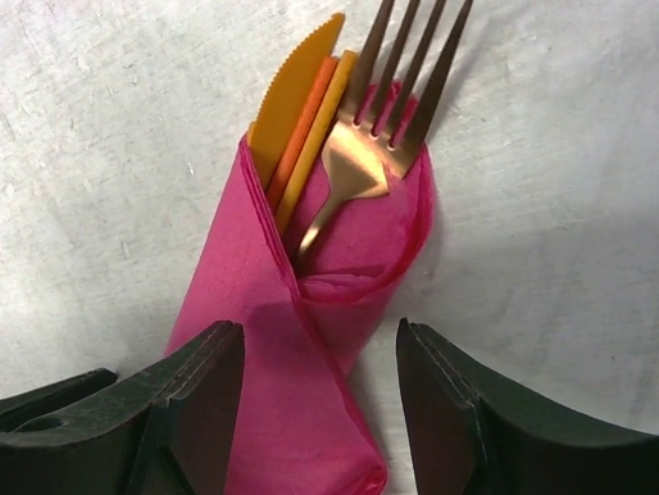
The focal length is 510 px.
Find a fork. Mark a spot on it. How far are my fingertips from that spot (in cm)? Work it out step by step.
Where the fingertips would meet: pixel (310, 326), depth ≈ 14.9 cm
Fork: pixel (364, 145), depth ≈ 14.3 cm
Forward = object depth - fingertip depth = 14.3 - 14.9 = -0.6 cm
Right of the fingertips ≈ 1.5 cm
Down from the fingertips ≈ -5.2 cm
Total distance = √(forward² + right² + down²) = √((-0.6)² + 1.5² + (-5.2)²) = 5.4 cm
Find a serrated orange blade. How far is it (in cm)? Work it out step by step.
Pixel: (269, 132)
Edges: (255, 163), (322, 24)
Apparent span = √((322 - 255)² + (163 - 24)²) = 154 px
Actual span ≈ 4.3 cm
Depth = focal length × actual span / apparent span = 510 × 4.3 / 154 = 14.2 cm
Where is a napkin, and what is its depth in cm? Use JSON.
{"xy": [307, 466], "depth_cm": 17.8}
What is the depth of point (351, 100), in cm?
14.1
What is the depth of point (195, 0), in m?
0.15
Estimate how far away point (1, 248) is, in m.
0.23
